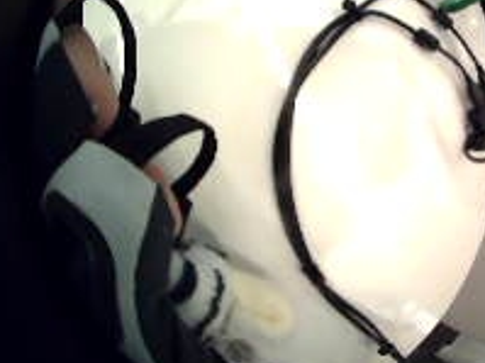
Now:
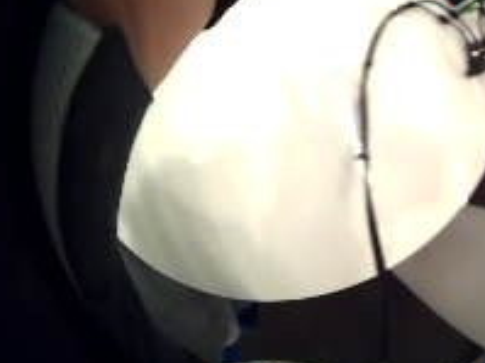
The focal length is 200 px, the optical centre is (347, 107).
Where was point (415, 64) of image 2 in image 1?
[353, 230]
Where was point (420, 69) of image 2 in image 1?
[365, 232]
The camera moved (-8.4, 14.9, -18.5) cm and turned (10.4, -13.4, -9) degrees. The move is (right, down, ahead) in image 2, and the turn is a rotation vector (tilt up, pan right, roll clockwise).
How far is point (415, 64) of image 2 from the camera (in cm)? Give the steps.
Match in image 1: (353, 230)
Lens distortion: too large to triangulate
Depth by eye ≈ 26.9 cm
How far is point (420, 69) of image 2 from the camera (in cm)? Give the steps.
Match in image 1: (365, 232)
Lens distortion: too large to triangulate
Depth by eye ≈ 27.0 cm
